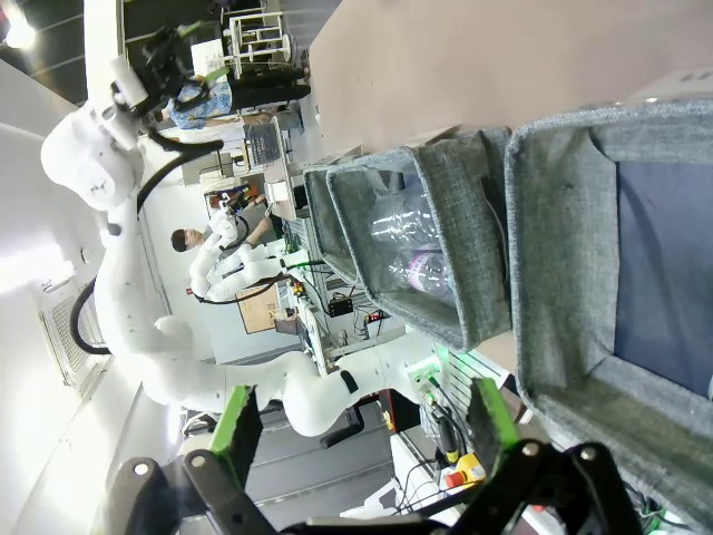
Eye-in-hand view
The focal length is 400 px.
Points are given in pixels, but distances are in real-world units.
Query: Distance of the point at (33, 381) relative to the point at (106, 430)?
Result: Approximately 94.2 cm.
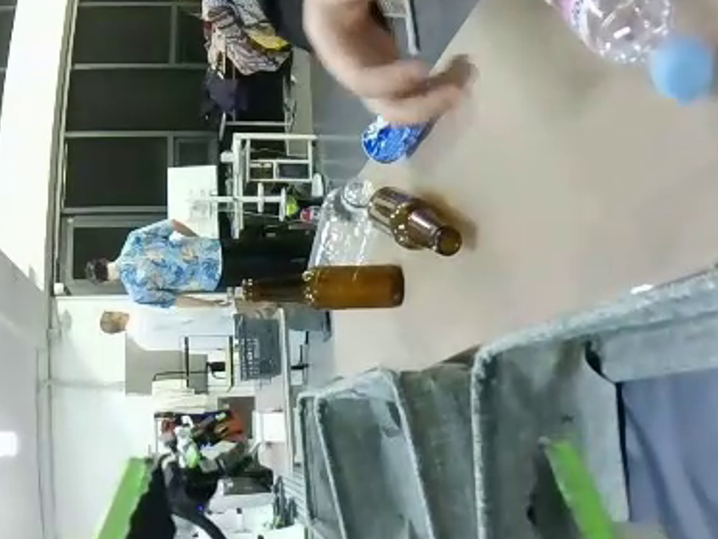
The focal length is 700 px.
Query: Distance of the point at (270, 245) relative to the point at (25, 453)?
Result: Approximately 263.6 cm.
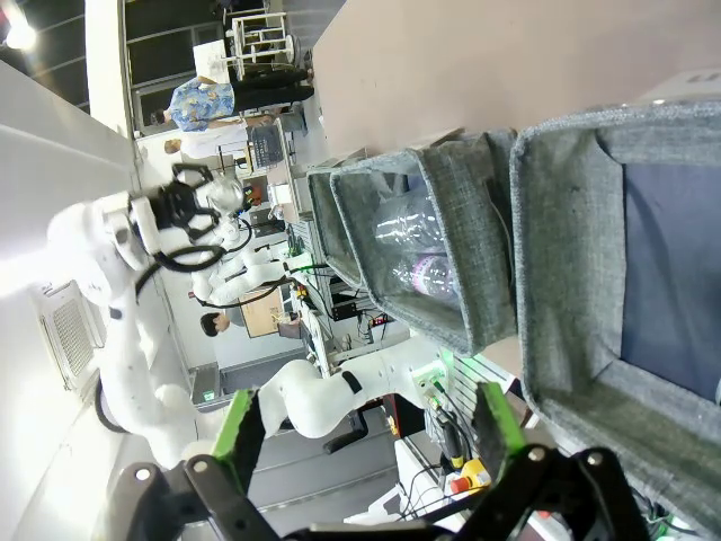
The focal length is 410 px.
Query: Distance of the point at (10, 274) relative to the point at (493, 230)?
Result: Approximately 273.4 cm.
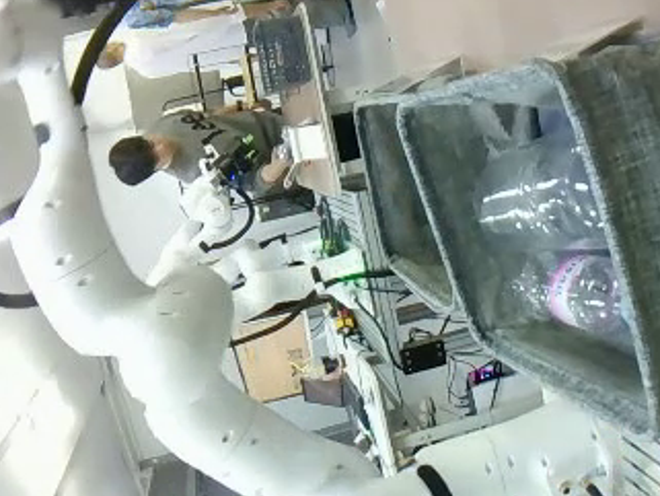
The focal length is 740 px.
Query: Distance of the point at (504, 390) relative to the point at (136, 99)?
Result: Approximately 415.5 cm.
